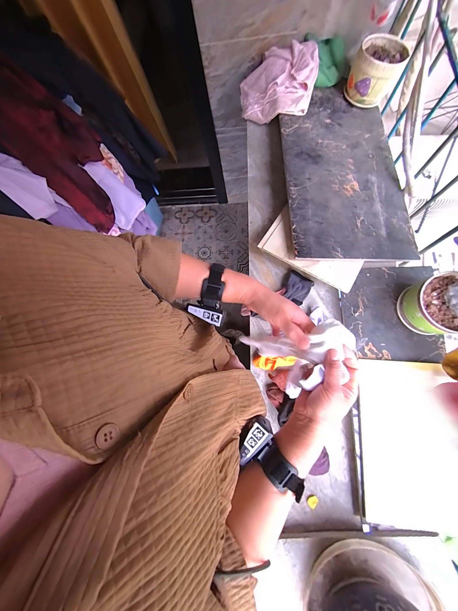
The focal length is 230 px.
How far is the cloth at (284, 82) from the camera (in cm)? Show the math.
Endpoints: (293, 40), (293, 115)
Physical size ~ 24.6 cm
Apparent size = 115 - 40 = 75 px
Depth = focal length * physical size / apparent size = 230 * 24.6 / 75 = 75.4 cm
